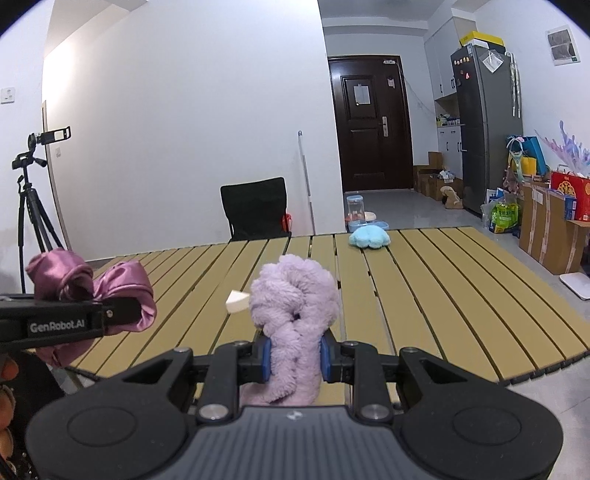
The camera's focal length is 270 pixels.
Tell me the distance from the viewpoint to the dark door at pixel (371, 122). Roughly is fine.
352 cm
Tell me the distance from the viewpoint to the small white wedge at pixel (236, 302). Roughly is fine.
43 cm
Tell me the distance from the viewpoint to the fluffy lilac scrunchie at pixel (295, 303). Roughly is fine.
13 cm
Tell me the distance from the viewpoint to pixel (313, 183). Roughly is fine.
182 cm
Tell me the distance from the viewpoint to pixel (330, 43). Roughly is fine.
307 cm
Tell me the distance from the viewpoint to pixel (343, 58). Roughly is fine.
316 cm
